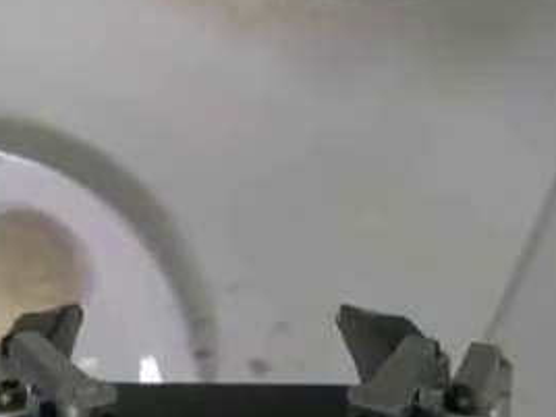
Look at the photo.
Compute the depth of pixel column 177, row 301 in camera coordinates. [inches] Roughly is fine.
16 inches
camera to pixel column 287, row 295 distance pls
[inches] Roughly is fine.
17 inches
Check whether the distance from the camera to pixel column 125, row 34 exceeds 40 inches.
no
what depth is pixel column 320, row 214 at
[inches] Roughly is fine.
18 inches
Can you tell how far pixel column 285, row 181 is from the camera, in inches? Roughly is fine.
17 inches
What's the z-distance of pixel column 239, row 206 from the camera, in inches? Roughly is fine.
17 inches
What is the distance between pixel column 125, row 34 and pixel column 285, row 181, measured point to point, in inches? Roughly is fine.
5 inches
